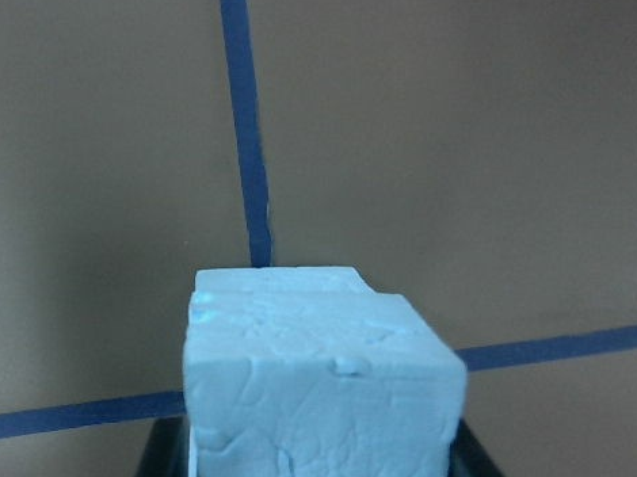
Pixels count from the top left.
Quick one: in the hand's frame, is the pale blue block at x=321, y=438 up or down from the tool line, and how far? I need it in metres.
up 0.010 m
